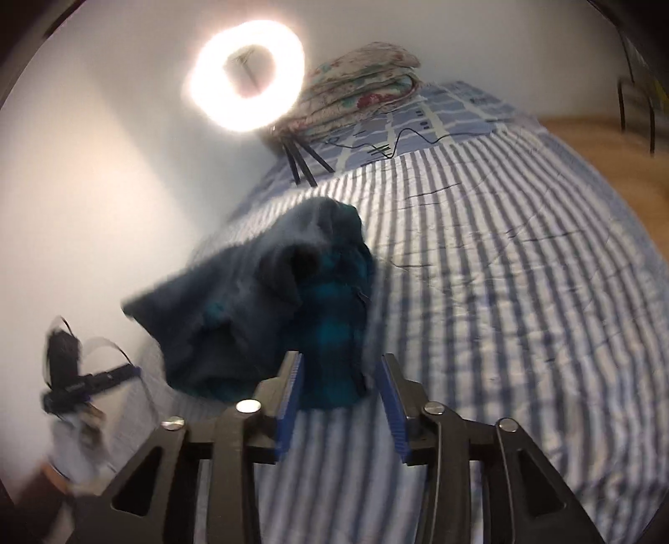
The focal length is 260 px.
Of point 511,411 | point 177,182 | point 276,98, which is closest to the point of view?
point 511,411

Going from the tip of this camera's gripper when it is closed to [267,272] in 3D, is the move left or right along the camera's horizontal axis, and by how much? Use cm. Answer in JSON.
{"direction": "left", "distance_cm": 5.1}

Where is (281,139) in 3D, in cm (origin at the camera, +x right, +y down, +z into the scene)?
(-12.9, -36.3, 54.9)

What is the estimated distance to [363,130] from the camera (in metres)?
0.80

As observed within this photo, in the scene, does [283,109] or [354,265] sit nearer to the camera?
[354,265]

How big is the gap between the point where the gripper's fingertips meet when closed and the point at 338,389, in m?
0.07

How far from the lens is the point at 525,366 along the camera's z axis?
0.15 meters

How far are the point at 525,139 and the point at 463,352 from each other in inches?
17.45

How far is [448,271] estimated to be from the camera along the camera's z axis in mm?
246

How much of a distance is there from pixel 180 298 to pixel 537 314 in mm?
346

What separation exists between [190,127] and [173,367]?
0.96 m

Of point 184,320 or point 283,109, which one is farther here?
point 283,109

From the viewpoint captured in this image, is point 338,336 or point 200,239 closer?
point 338,336

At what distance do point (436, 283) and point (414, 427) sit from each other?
0.649 ft

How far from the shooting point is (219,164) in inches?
34.09

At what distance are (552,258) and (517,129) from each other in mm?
391

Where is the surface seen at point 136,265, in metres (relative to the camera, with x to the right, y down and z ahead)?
(-0.558, -0.065, 0.574)

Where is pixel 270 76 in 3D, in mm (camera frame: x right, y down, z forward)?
(-165, -554, 493)

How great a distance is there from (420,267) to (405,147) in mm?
421

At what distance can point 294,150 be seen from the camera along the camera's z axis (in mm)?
562

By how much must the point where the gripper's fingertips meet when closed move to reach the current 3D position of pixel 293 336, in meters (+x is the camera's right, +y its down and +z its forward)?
(-0.035, 0.003, 0.082)

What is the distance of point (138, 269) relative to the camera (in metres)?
0.58

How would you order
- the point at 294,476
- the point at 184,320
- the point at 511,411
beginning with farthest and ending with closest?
the point at 184,320
the point at 294,476
the point at 511,411

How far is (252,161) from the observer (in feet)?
3.39

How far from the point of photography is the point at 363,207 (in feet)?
1.33

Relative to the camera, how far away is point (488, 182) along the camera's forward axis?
1.017ft

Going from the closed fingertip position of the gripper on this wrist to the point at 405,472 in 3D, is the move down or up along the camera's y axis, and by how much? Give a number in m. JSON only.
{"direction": "down", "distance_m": 0.098}
